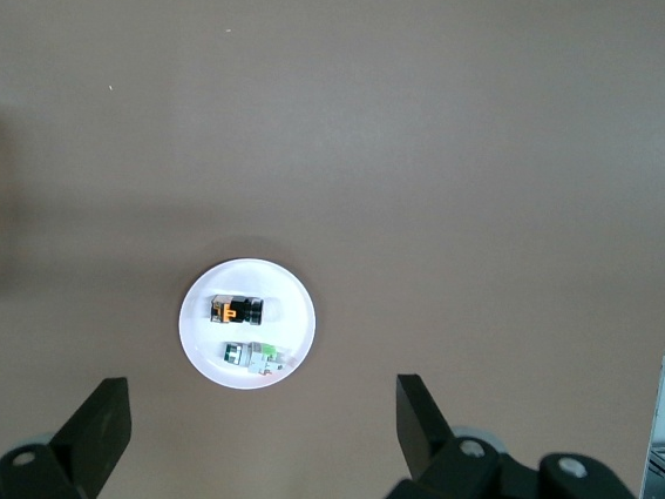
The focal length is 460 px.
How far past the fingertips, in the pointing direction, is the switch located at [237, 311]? About 41.7 centimetres along the axis.
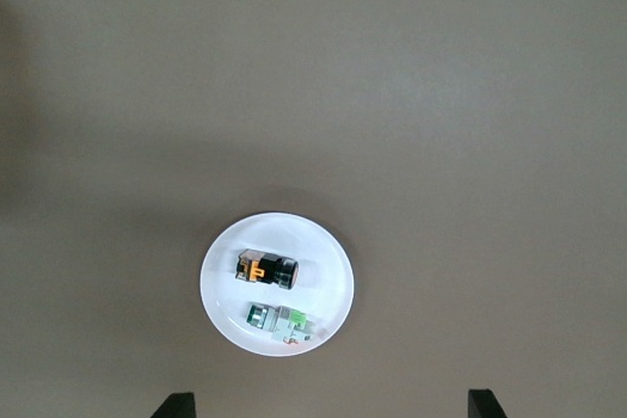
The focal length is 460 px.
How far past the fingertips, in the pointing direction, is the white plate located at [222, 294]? About 39.6 centimetres along the axis.
